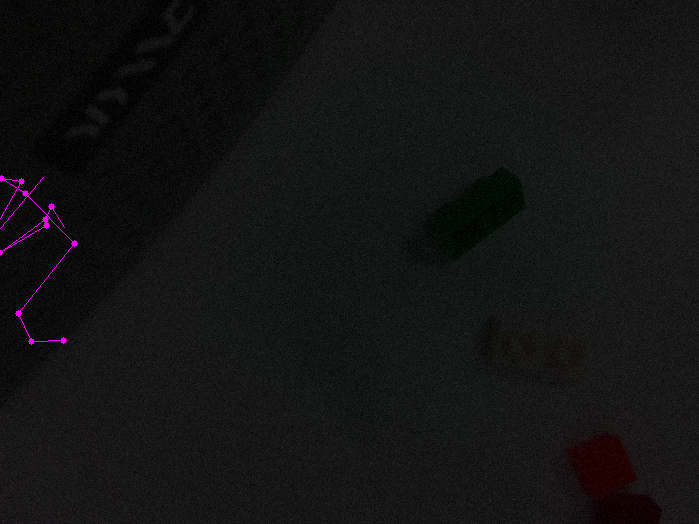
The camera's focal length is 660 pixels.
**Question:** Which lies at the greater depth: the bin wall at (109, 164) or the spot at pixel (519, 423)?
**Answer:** the spot at pixel (519, 423)

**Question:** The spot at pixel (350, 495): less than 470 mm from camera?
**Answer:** yes

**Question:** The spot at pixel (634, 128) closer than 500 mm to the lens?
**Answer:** yes

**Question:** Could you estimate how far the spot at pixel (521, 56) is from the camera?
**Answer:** 240 mm

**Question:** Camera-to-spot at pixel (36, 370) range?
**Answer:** 218 mm

